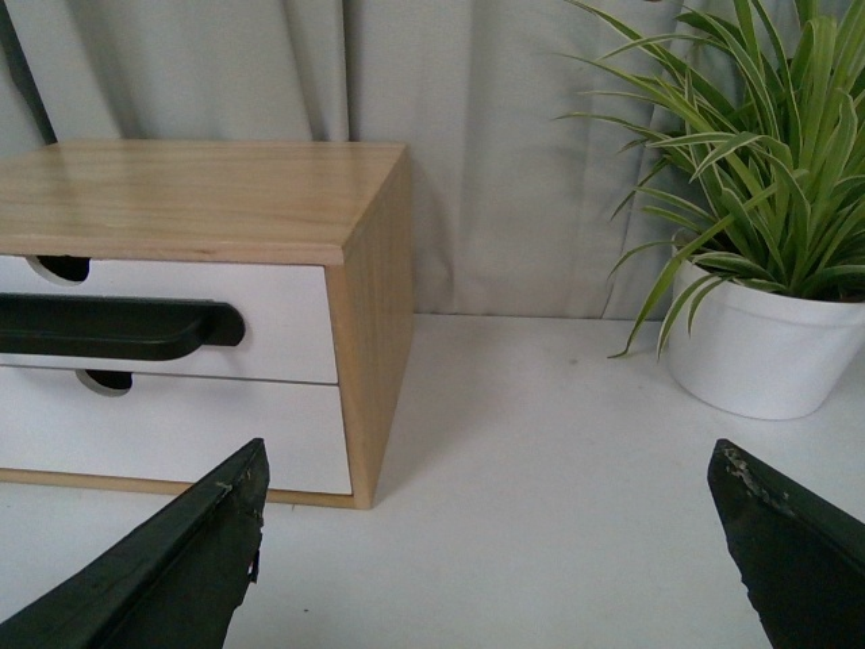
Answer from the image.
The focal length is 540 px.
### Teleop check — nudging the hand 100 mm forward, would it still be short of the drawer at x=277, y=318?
Yes

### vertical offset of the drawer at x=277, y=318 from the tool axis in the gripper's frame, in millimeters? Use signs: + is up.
-79

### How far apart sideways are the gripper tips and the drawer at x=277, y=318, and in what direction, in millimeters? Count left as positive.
98

